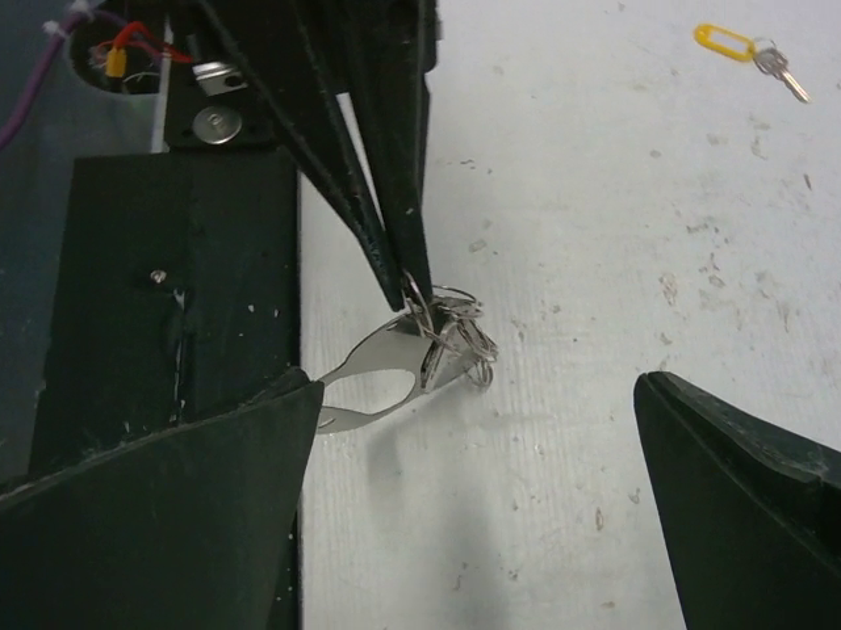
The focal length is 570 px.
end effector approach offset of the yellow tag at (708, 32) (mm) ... 369
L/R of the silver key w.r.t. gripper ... right
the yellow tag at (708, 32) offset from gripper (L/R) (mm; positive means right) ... 177
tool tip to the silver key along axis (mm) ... 345
